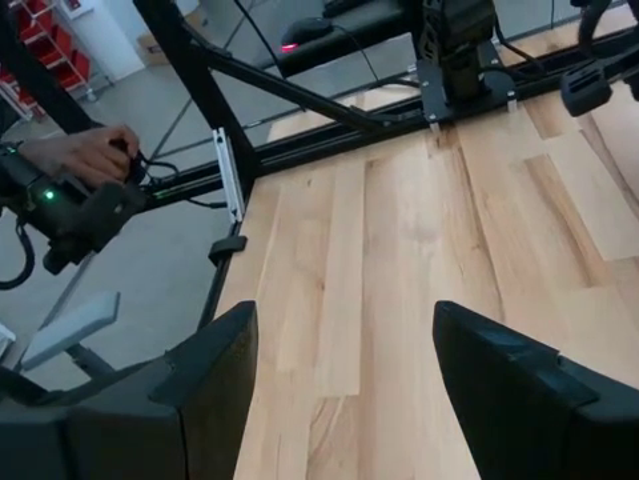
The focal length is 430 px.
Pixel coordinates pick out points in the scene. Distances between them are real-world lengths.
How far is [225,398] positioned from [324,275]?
450 millimetres

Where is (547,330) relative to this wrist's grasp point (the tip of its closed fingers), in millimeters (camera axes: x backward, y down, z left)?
(-265, 59, -189)

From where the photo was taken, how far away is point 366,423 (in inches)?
14.85

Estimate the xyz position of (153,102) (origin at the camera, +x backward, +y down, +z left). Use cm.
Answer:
(-422.9, -136.2, 164.1)

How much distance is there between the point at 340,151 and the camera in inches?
27.91

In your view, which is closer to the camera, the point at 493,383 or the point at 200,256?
the point at 493,383

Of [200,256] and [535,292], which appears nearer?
[535,292]

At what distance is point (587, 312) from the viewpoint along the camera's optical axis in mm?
371

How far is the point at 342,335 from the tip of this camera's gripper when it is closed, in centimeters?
35.4

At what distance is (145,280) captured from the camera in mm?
2111

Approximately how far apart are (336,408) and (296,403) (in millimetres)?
43

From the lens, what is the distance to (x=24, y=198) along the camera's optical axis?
362 mm

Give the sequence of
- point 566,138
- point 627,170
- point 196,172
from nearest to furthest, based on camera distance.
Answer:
1. point 627,170
2. point 566,138
3. point 196,172

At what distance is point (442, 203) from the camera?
1.756 ft

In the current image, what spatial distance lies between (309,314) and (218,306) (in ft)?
0.457

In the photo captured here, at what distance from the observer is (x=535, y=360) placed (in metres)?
0.072

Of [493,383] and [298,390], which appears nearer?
[493,383]

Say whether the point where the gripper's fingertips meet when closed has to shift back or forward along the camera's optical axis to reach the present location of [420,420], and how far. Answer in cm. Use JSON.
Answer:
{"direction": "forward", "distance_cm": 25.3}

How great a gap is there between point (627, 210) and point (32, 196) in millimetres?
552

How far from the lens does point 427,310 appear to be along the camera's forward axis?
1.429ft

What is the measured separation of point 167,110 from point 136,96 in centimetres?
101.5

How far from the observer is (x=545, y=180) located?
1.622 ft

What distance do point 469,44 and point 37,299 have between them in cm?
277.4

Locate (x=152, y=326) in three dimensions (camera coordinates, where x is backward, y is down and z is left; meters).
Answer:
(-1.852, 0.372, 0.725)

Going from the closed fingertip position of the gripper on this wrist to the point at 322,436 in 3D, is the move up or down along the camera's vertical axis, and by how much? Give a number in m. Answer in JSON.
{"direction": "down", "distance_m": 0.157}

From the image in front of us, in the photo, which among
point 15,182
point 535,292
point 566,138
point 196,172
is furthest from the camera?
point 196,172

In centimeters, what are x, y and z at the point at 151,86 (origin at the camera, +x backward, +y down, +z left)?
(-466.3, -167.7, 183.9)
